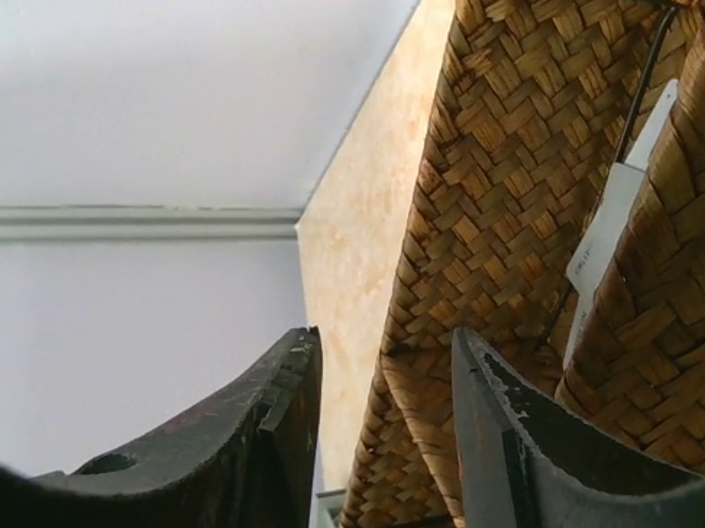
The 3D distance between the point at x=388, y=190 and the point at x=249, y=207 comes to 29.7 centimetres.
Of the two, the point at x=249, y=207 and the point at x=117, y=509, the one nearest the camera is the point at x=117, y=509.
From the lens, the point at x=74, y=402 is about 63.4 centimetres away.
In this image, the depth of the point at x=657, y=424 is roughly 15.0 centimetres.
